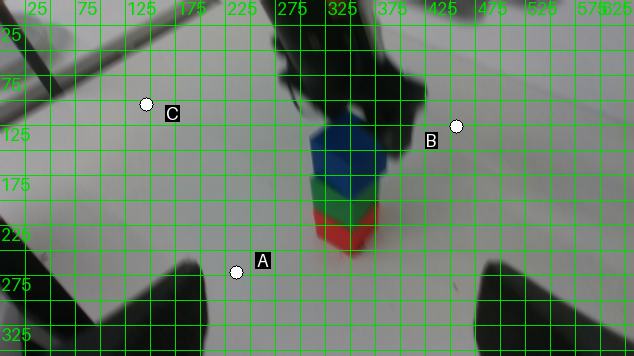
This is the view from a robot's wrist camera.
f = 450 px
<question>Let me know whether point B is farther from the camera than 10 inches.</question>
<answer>yep</answer>
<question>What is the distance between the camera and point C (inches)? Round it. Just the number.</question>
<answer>26</answer>
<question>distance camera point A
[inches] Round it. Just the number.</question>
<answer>19</answer>
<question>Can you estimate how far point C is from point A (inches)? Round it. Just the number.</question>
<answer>13</answer>
